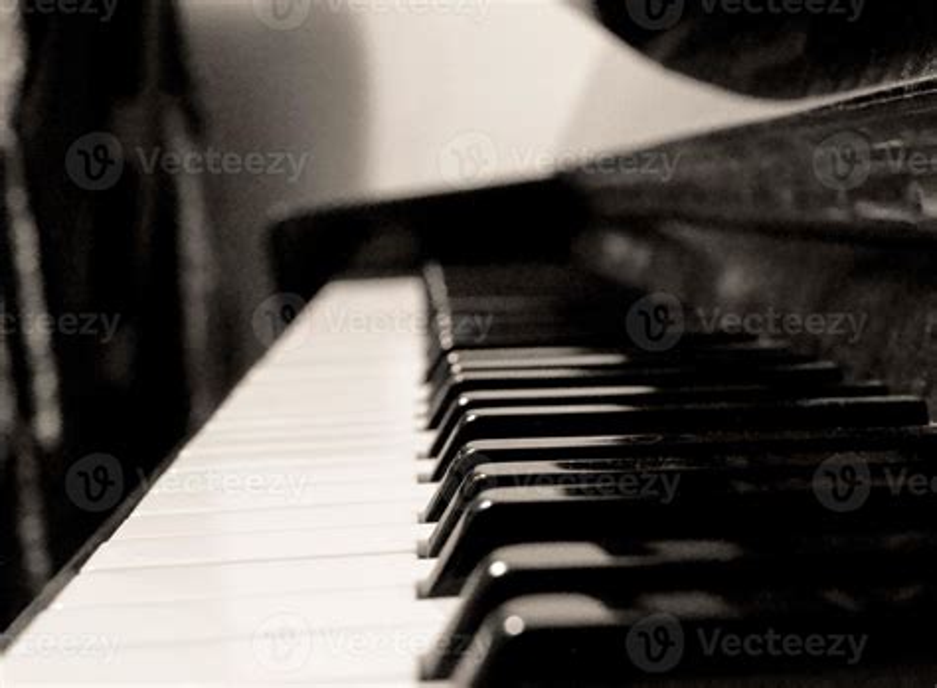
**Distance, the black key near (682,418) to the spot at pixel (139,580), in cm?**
10.9 centimeters

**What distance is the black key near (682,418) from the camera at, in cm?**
It's roughly 38.3 centimeters from the lens.

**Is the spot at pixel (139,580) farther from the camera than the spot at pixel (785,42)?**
no

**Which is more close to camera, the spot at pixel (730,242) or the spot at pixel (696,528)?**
Should be the spot at pixel (696,528).

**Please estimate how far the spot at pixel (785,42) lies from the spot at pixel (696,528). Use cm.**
I get 14.5 centimeters.

